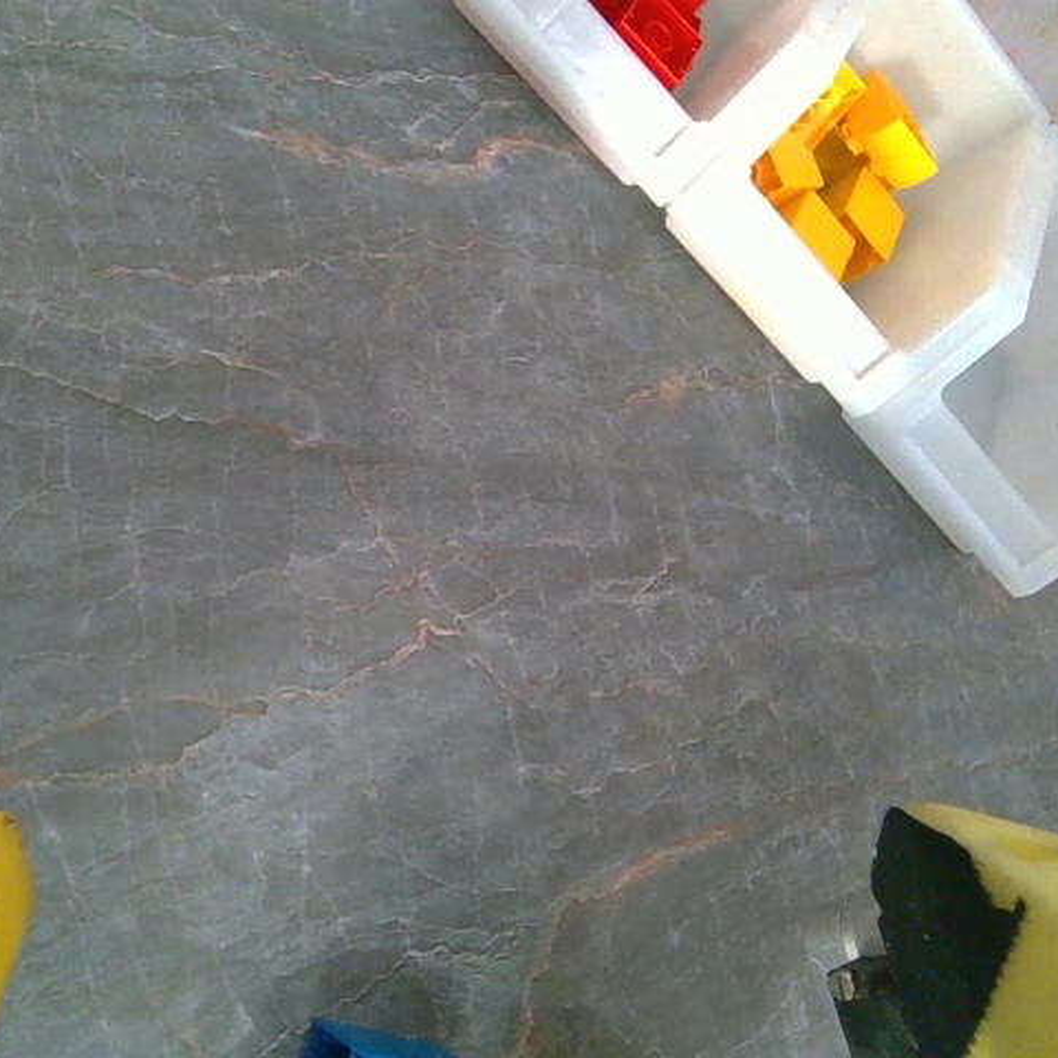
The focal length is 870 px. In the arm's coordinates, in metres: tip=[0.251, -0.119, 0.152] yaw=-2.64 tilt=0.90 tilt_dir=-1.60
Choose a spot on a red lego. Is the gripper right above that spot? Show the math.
Red lego: at (657, 38)
Where the gripper would land: (141, 818)
Error right in the image ≈ 0.153 m
Error up in the image ≈ 0.277 m
Image right, in the arm's axes = (cos(yaw), sin(yaw)) = (cos(-2.64), sin(-2.64)) = (-0.877, -0.481)
Image up, in the arm's axes = (-sin(yaw), cos(yaw)) = (0.481, -0.877)
Move = error right * image right + error up * image up = 0.153 * (-0.877, -0.481) + 0.277 * (0.481, -0.877) = (-0.001, -0.317) m
Goal = tip + move = (0.251, -0.119) + (-0.001, -0.317) = (0.250, -0.436) m
Length of the move = sqrt((-0.001)^2 + (-0.317)^2) = 0.317 m
Lined up (within 0.02 m)? 0.317 >= 0.02, so no
